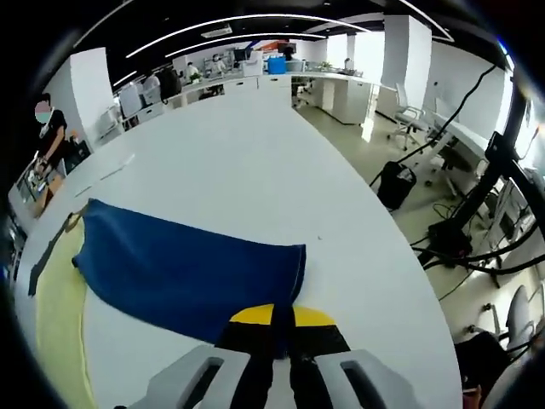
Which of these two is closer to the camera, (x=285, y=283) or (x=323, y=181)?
(x=285, y=283)

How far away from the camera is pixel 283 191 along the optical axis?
19.3 cm

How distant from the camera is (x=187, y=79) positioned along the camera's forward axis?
331.5 centimetres

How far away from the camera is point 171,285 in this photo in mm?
125

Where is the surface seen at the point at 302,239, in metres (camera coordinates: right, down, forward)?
(0.020, 0.017, 0.157)

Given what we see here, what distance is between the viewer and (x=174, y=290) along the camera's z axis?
122 millimetres

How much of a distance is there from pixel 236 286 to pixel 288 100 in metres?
2.347

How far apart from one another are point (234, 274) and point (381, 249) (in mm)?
131

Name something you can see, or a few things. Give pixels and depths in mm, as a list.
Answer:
- blue sleeve [183,269]: 135 mm

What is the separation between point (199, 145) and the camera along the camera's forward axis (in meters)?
0.274

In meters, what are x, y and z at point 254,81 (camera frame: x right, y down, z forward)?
(-0.297, -1.607, 1.606)

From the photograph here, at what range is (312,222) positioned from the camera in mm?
167

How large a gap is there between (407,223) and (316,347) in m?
1.448

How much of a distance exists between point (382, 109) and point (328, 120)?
1508 mm

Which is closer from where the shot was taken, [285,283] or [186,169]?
[285,283]

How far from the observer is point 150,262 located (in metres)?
0.137

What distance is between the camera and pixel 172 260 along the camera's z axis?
5.54 inches

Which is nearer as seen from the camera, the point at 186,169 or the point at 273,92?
the point at 186,169
